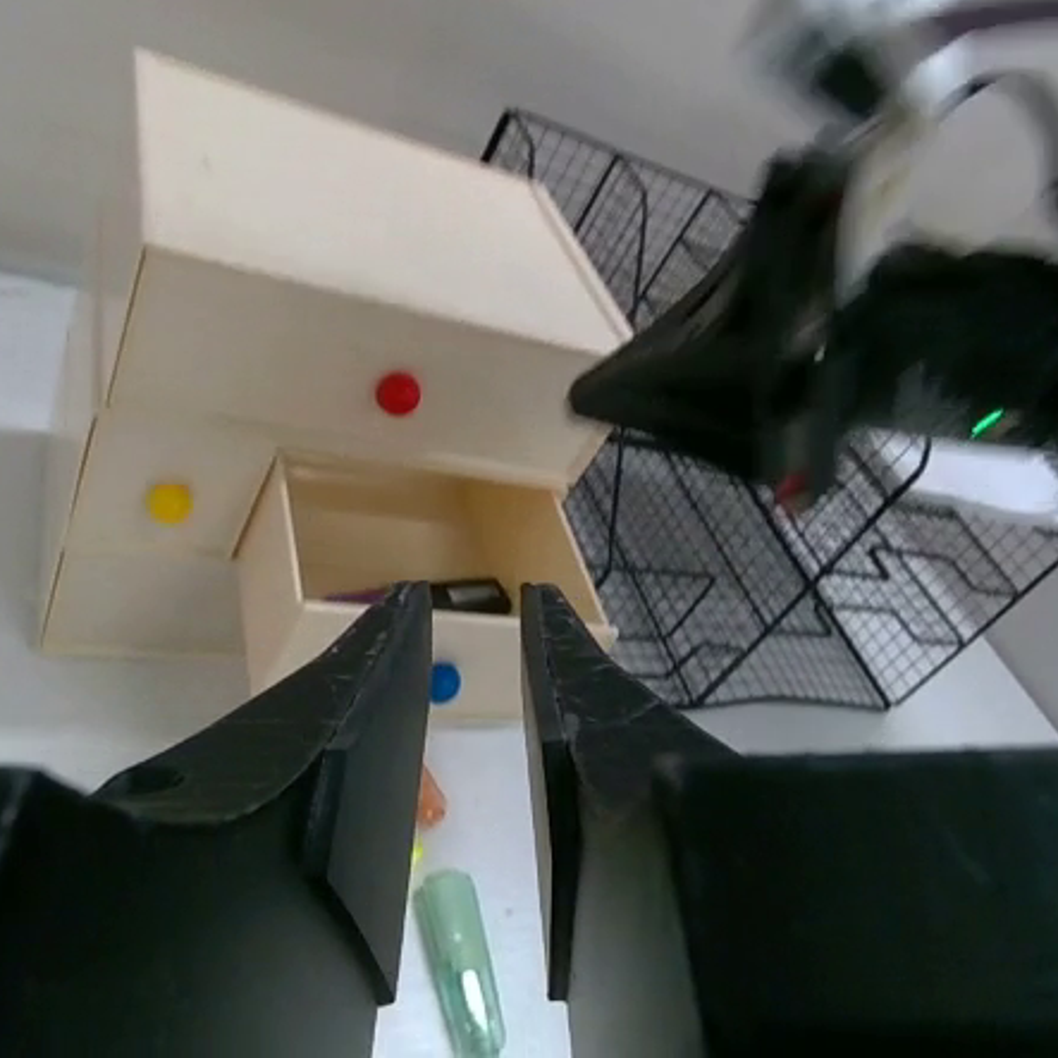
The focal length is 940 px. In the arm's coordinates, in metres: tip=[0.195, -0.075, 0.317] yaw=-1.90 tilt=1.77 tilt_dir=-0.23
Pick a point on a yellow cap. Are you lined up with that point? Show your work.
Yellow cap: at (168, 497)
Where the gripper would land if lowered vertically: below the image
Offset right in the image ≈ -0.062 m
Offset up in the image ≈ 0.210 m
Image right, in the arm's axes = (cos(yaw), sin(yaw)) = (cos(-1.90), sin(-1.90)) = (-0.323, -0.946)
Image up, in the arm's axes = (-sin(yaw), cos(yaw)) = (0.946, -0.323)
Move = offset right * image right + offset up * image up = -0.062 * (-0.323, -0.946) + 0.210 * (0.946, -0.323) = (0.219, -0.009) m
New position = tip + move = (0.195, -0.075) + (0.219, -0.009) = (0.414, -0.084) m
Length of the move = sqrt(0.219^2 + (-0.009)^2) = 0.219 m
Lined up (within 0.02 m)? 0.219 >= 0.02, so no
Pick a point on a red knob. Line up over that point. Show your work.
Red knob: at (400, 388)
Where the gripper would land if lowered vertically: below the image
Offset right in the image ≈ 0.010 m
Offset up in the image ≈ 0.232 m
Image right, in the arm's axes = (cos(yaw), sin(yaw)) = (cos(-1.90), sin(-1.90)) = (-0.323, -0.946)
Image up, in the arm's axes = (-sin(yaw), cos(yaw)) = (0.946, -0.323)
Move = offset right * image right + offset up * image up = 0.010 * (-0.323, -0.946) + 0.232 * (0.946, -0.323) = (0.216, -0.084) m
New position = tip + move = (0.195, -0.075) + (0.216, -0.084) = (0.411, -0.159) m
Length of the move = sqrt(0.216^2 + (-0.084)^2) = 0.232 m
Already lined up (within 0.02 m)? 0.232 >= 0.02, so no
